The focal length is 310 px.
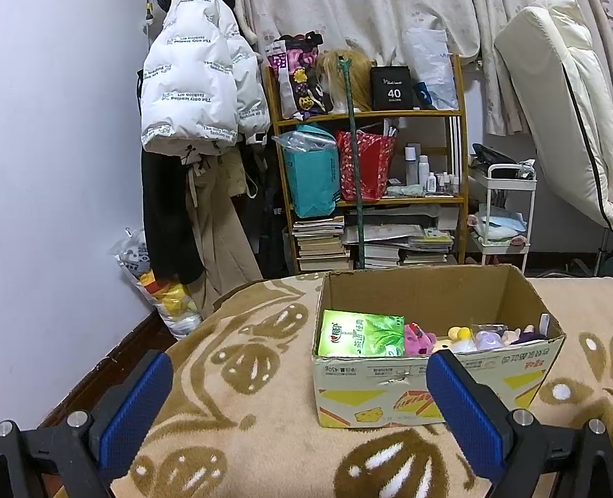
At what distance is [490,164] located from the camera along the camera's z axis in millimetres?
841

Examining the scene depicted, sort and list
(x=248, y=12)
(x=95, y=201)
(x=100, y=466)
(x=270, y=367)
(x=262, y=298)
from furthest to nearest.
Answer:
1. (x=248, y=12)
2. (x=95, y=201)
3. (x=262, y=298)
4. (x=270, y=367)
5. (x=100, y=466)

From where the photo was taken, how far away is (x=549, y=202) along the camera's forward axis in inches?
45.39

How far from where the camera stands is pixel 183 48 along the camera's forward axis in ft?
2.284

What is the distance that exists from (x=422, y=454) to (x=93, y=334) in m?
1.122

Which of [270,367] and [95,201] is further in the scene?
[95,201]

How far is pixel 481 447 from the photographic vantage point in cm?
5.9

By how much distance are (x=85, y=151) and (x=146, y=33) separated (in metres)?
0.691

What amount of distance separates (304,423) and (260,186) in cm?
106.5

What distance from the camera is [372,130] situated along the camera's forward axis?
103.3cm

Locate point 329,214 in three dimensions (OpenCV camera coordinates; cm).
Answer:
(8.5, -12.7, 113.5)

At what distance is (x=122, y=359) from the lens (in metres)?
1.005

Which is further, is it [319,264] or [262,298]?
[319,264]

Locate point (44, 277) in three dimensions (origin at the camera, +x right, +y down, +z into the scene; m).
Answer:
(-0.846, 0.078, 0.720)

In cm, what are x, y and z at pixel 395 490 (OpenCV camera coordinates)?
(8.3, 21.8, 20.6)

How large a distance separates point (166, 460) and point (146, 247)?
2.963ft

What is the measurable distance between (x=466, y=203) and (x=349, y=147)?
1.570 feet

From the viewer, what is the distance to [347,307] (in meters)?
0.378

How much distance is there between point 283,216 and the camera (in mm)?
1243

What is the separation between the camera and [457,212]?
1112mm

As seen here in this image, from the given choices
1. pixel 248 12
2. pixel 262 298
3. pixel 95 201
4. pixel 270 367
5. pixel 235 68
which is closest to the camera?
pixel 270 367

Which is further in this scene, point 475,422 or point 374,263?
point 374,263

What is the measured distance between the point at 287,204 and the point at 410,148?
522mm
